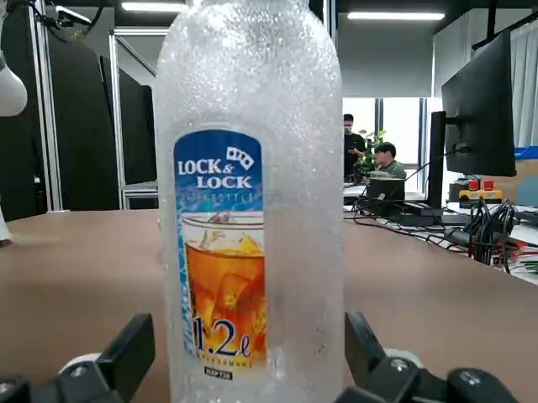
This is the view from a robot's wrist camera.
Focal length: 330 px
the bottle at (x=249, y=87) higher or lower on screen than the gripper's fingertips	Higher
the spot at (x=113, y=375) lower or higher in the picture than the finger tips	Lower
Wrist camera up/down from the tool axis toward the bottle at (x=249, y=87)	Up
